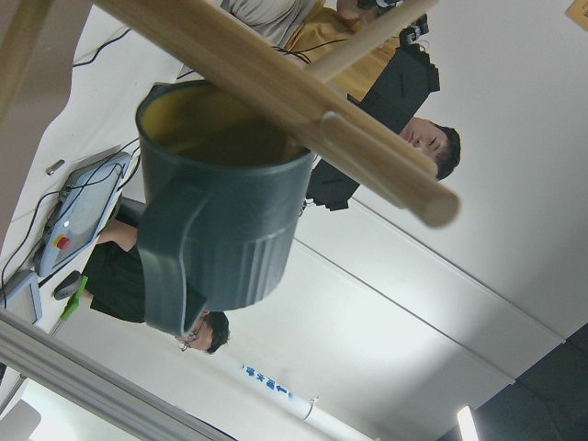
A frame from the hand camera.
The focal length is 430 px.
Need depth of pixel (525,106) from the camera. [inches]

87.8

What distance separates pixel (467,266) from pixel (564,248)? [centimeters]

55.8

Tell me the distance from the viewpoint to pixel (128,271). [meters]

1.755

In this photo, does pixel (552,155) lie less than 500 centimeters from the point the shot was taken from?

Yes.

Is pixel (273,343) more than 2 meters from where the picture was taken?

Yes.

